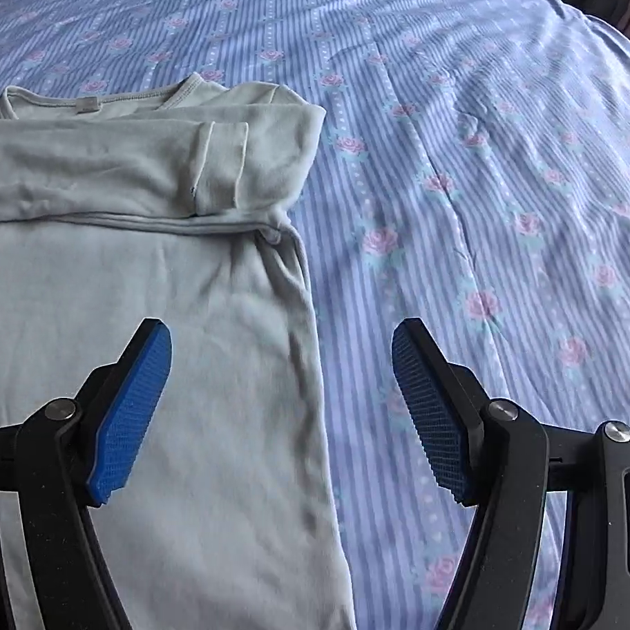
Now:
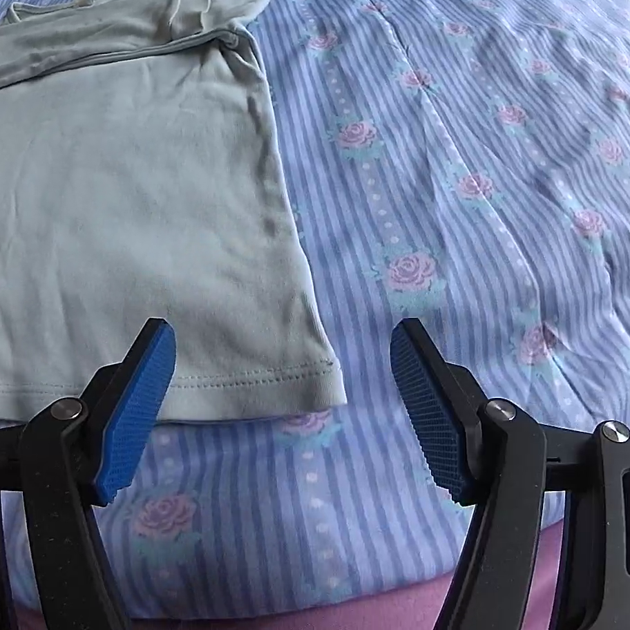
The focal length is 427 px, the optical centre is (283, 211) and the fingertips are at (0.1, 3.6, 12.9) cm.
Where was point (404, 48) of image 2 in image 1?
[471, 256]
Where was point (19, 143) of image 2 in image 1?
[8, 323]
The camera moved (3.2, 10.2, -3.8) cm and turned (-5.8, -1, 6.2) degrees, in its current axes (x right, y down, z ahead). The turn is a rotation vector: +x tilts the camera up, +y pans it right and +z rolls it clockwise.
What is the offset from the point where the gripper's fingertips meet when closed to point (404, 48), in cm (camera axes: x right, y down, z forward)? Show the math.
In image 1: (471, 256)
Lens distortion: too large to triangulate
Depth ≈ 26.6 cm
Right of the camera ≈ 8.2 cm
Down from the camera ≈ -11.1 cm
Offset = (right, down, depth) - fingertips = (8.2, -11.1, 26.6) - (0.1, 3.6, 12.9) = (8.1, -14.7, 13.7) cm
If I closed now, would that point be between the fingertips? no
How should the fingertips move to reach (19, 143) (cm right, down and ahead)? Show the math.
In image 1: (8, 323)
Lens distortion: too large to triangulate
Depth ≈ 23.6 cm
Right of the camera ≈ -17.1 cm
Down from the camera ≈ -4.4 cm
Offset = (right, down, depth) - fingertips = (-17.1, -4.4, 23.6) - (0.1, 3.6, 12.9) = (-17.2, -8.0, 10.7) cm
If I closed now, would that point be between the fingertips? no
